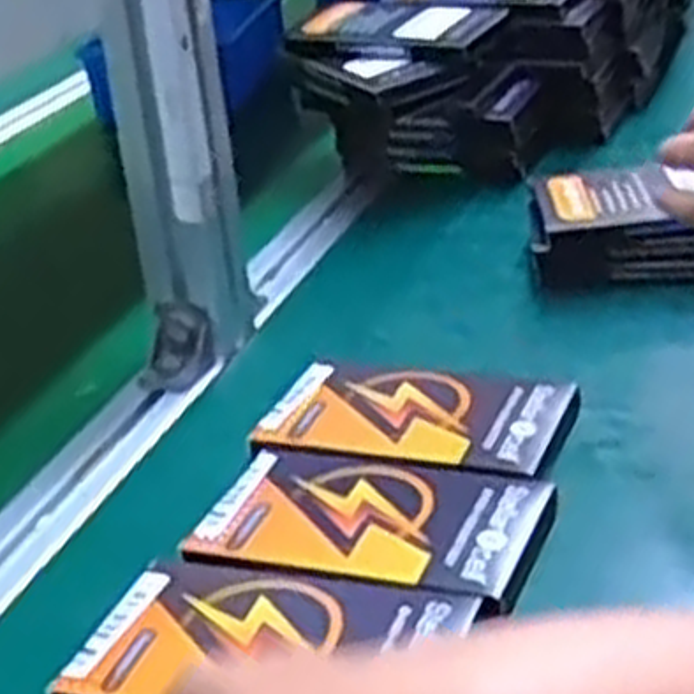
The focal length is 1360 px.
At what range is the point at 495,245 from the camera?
81.2 cm

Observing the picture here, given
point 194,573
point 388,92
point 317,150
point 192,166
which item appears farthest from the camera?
point 317,150

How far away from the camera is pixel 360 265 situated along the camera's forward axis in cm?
80.1

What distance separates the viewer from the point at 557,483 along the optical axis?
576 millimetres

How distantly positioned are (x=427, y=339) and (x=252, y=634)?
0.26 m

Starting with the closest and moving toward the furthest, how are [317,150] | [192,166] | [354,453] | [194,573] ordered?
[194,573] → [354,453] → [192,166] → [317,150]

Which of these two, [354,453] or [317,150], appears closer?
[354,453]

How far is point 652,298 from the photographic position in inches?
28.71

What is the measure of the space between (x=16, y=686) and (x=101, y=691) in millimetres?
54

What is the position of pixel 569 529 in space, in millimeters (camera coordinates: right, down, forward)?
(91, 74, 554)

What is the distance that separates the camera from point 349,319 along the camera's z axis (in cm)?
74.5

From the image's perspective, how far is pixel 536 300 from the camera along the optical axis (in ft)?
2.39

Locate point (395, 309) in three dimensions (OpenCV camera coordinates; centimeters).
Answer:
(2.7, -2.1, 75.2)

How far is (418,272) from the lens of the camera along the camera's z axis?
793 mm

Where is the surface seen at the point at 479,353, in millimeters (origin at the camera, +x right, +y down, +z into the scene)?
(68, 3, 688)

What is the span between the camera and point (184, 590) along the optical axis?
0.53 metres

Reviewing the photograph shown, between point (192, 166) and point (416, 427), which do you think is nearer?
point (416, 427)

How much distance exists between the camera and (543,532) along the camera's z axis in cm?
54.4

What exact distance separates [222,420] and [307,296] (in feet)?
0.36

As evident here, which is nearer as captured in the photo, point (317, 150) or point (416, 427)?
point (416, 427)

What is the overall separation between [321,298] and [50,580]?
0.24 meters

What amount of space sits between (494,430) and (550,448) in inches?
1.03
